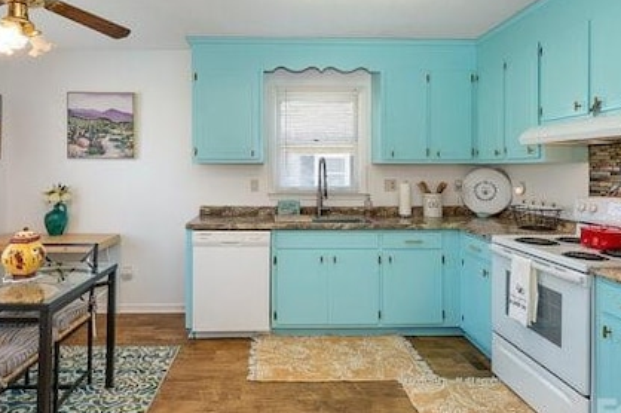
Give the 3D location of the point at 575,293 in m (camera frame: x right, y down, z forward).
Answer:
(1.26, 0.41, 2.19)

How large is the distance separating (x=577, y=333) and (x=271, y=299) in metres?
2.00

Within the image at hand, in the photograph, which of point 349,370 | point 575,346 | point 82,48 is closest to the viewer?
point 575,346

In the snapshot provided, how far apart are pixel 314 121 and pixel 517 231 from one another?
1893 mm

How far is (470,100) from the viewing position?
370 centimetres

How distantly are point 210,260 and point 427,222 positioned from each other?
181cm

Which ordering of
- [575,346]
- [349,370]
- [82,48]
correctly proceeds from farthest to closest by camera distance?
1. [82,48]
2. [349,370]
3. [575,346]

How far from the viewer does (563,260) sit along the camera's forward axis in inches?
88.2

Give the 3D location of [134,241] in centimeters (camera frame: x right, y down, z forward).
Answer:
(-167, 32, 388)

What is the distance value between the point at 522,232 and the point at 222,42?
8.85 ft

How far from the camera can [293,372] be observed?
9.55 ft

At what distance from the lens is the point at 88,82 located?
370cm

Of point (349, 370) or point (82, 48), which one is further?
point (82, 48)

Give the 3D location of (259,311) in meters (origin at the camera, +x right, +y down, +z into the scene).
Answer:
(-0.42, 0.82, 3.41)

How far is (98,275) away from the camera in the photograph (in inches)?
91.1

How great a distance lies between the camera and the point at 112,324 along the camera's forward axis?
8.57 feet

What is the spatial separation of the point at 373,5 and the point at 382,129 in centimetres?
113

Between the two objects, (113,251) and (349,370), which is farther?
(113,251)

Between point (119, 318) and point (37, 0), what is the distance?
9.30 ft

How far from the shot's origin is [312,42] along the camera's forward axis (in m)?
3.49

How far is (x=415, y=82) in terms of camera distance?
12.0ft

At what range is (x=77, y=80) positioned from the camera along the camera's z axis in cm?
369

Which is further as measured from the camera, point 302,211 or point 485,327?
point 302,211
